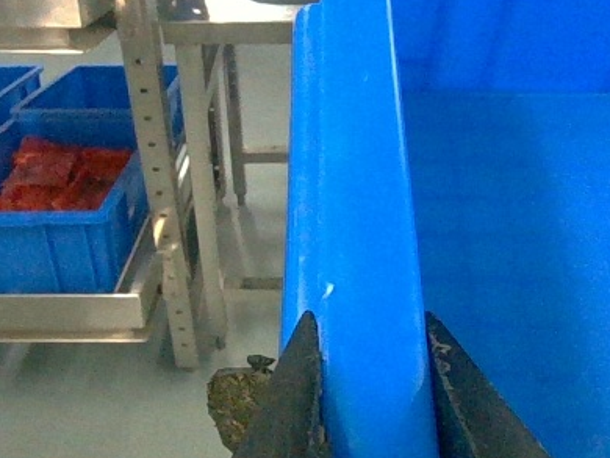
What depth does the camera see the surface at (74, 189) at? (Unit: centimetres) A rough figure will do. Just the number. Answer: 123
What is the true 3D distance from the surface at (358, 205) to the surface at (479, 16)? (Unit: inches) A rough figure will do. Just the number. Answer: 8
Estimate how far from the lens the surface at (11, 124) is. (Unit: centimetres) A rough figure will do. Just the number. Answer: 135
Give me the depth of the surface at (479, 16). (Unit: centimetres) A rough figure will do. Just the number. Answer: 27
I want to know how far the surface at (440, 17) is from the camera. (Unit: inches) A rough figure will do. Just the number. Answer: 11
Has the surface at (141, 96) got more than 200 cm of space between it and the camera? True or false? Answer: False
